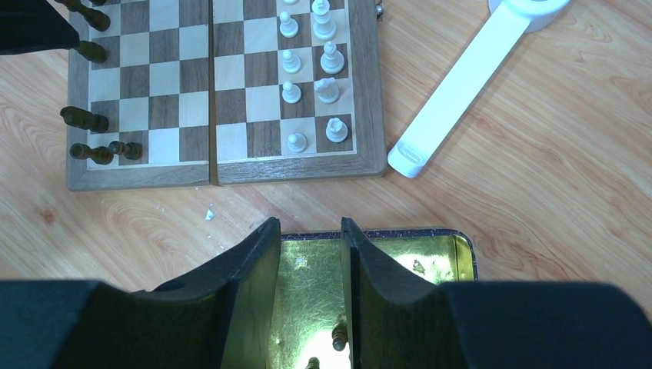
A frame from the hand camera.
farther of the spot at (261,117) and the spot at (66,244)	the spot at (66,244)
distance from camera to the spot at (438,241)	27.8 cm
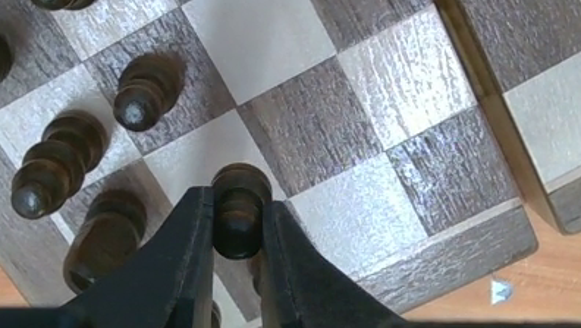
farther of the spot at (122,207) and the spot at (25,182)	the spot at (122,207)
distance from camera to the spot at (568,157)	18.3 cm
